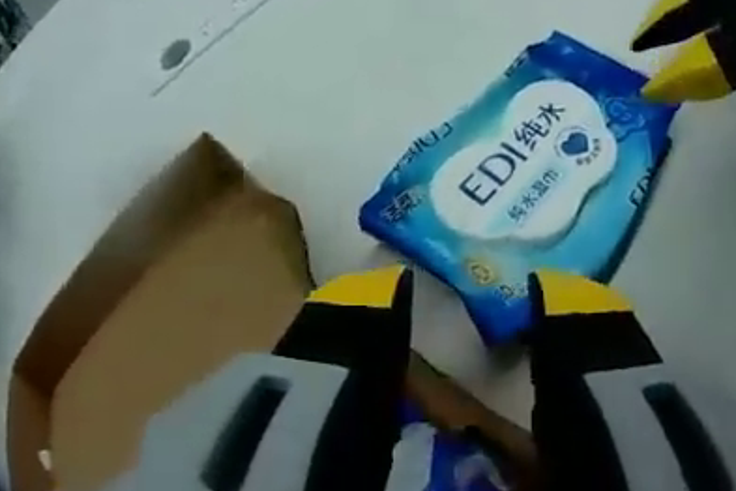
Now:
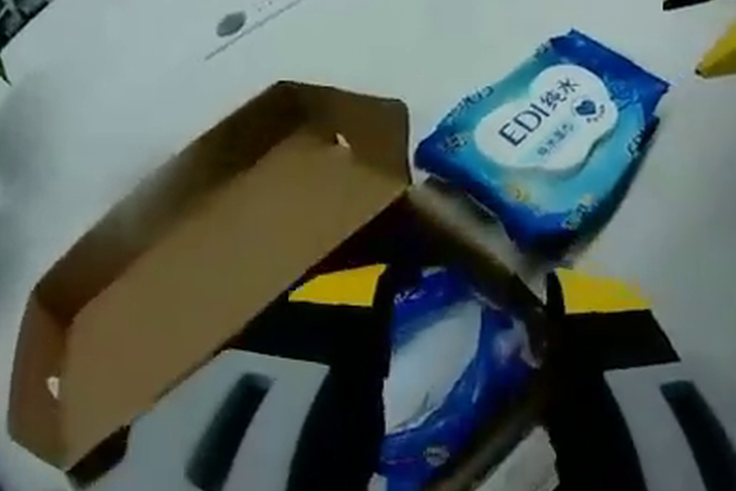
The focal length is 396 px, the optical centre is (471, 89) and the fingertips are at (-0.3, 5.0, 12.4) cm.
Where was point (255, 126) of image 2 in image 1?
[187, 187]
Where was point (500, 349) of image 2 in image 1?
[460, 477]
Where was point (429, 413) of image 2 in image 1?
out of view
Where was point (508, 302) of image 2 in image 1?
[464, 432]
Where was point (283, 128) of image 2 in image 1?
[218, 184]
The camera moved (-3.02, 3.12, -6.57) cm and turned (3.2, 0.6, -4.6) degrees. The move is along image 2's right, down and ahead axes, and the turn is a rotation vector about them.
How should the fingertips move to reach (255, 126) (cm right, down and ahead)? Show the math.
Same point in image 1: (187, 187)
Lens distortion: too large to triangulate
Depth: about 25.7 cm
Right of the camera: about -15.8 cm
Down from the camera: about 2.7 cm
From the fingertips = (right, down, depth) - fingertips = (-15.8, 2.7, 25.7) - (-0.3, 5.0, 12.4) = (-15.5, -2.3, 13.3) cm
Is that point where the fingertips would close? no
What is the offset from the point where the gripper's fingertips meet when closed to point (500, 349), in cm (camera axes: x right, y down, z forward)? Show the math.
Same point in image 1: (460, 477)
Lens distortion: too large to triangulate
Depth: about 15.3 cm
Right of the camera: about 1.3 cm
Down from the camera: about 11.9 cm
From the fingertips = (right, down, depth) - fingertips = (1.3, 11.9, 15.3) - (-0.3, 5.0, 12.4) = (1.6, 6.9, 2.9) cm
Is that point where the fingertips would close? no
